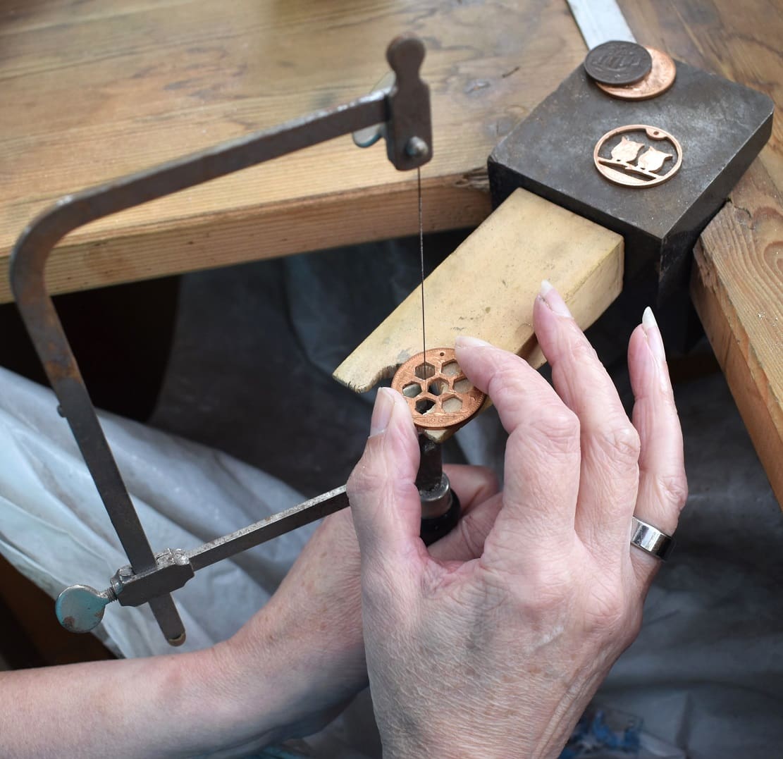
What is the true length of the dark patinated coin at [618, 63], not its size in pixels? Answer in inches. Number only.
1.0
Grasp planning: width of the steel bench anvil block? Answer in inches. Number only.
3.0
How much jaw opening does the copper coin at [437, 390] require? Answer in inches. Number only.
1.1
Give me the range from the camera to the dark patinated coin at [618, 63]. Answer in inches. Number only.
21.0
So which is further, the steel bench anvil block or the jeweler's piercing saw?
steel bench anvil block
